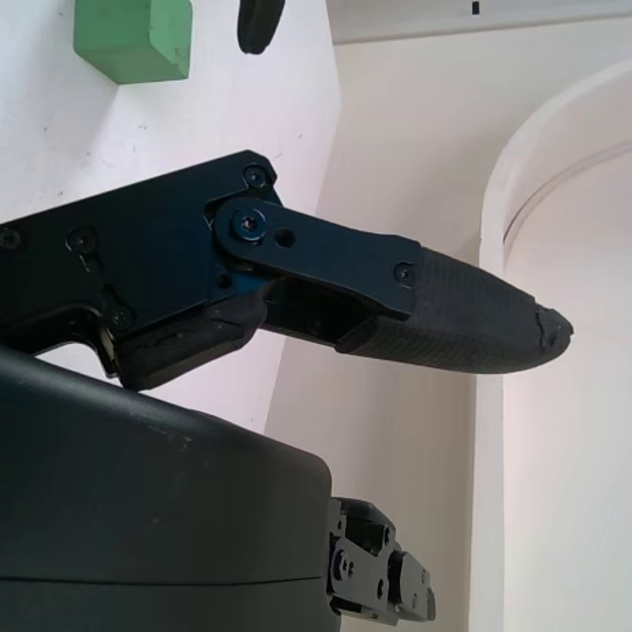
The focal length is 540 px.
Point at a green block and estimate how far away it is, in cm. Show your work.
Location: (134, 41)
Opposite edges: (74, 42), (190, 42)
Apparent size = 190 − 74 = 116 px
Real size ≈ 6.3 cm
Distance = focal length × real size ÷ apparent size = 540 × 6.3 ÷ 116 = 29.3 cm
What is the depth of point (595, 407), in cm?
71.2
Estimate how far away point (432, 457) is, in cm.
78.2
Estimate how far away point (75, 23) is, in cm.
28.6
